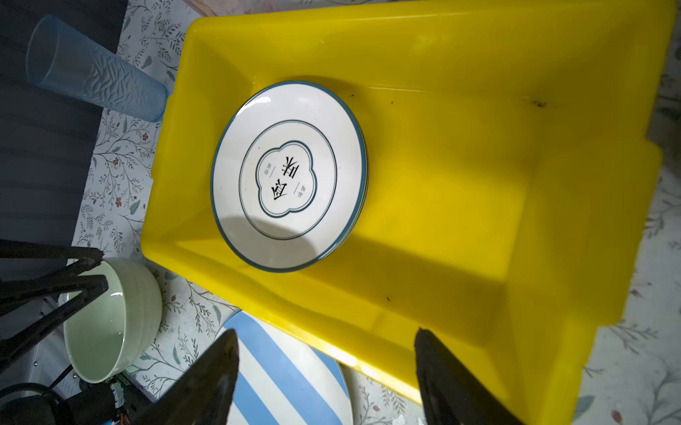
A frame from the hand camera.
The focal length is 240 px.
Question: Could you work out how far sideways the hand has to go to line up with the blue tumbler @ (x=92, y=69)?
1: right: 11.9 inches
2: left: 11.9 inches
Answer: 2

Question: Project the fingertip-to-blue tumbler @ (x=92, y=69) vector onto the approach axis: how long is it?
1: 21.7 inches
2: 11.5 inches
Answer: 2

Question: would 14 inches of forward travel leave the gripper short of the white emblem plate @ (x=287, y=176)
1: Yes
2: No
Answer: 2

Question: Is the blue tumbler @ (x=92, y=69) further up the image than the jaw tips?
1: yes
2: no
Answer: 1

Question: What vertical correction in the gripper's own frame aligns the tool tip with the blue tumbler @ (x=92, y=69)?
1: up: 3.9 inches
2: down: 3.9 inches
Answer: 1

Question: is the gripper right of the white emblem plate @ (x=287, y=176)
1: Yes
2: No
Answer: 1

